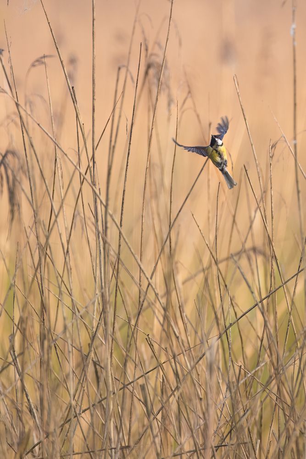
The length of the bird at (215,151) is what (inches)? Roughly 5.1in
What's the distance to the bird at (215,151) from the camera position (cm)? Roughly 174.9cm
